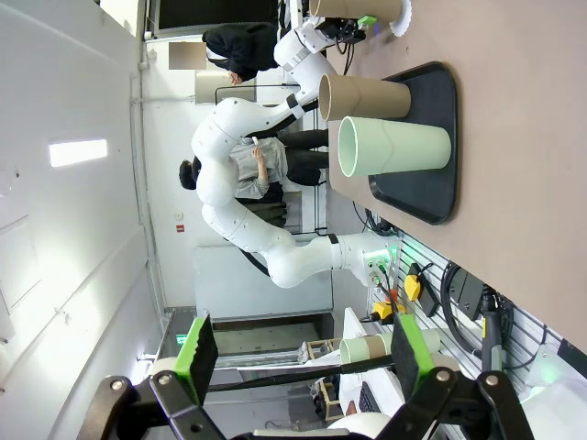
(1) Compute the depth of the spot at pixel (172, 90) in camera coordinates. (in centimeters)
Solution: 432.3cm.
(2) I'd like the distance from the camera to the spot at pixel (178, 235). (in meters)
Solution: 4.755m.
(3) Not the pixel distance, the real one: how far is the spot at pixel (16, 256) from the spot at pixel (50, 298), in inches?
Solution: 21.0in.
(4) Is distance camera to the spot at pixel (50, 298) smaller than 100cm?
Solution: No.
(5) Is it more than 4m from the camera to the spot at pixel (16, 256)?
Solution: No.
